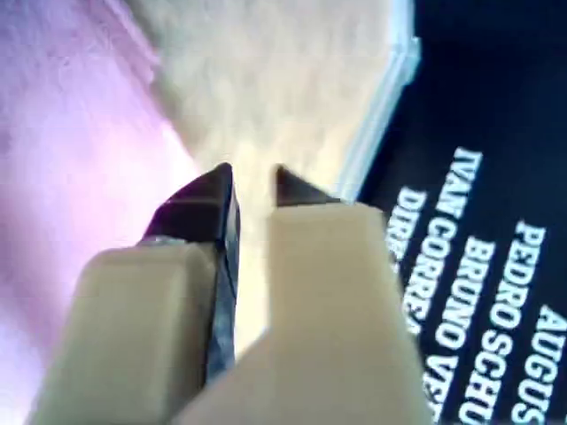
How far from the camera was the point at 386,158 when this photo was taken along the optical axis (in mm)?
472

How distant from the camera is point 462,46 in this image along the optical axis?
505 mm

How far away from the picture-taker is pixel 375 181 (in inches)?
18.41

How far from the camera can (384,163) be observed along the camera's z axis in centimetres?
47.1
